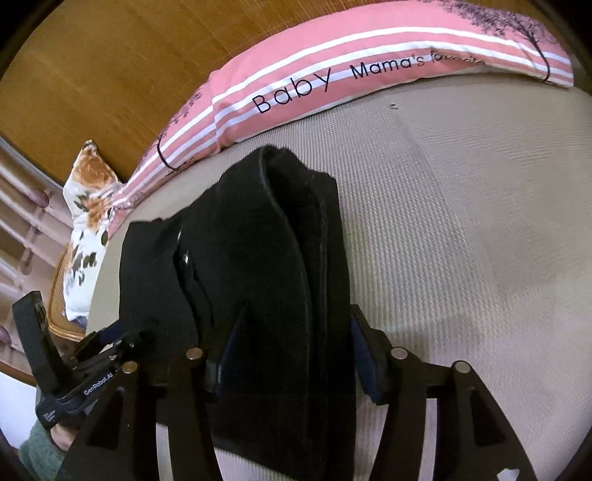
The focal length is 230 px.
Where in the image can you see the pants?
(258, 241)

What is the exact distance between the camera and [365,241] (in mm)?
143

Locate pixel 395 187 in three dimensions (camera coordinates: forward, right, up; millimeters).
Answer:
(146, 72, 45)

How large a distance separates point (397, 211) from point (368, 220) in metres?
0.021

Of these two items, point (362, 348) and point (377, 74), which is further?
point (377, 74)

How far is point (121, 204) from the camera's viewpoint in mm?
421

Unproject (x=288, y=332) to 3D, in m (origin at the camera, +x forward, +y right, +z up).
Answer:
(0.101, -0.003, -0.038)

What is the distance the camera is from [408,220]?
13.3cm

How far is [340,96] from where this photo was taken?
0.658 ft

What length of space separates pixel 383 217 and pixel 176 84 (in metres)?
0.494

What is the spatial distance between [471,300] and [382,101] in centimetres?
20.7

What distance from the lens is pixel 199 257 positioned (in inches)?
5.34

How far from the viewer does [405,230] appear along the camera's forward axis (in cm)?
13.1

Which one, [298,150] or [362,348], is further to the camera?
[298,150]

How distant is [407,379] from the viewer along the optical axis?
0.062 m

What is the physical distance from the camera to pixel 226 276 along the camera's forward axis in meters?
0.122

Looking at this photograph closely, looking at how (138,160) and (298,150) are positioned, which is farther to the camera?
(138,160)

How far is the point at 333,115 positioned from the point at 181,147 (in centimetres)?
22.1
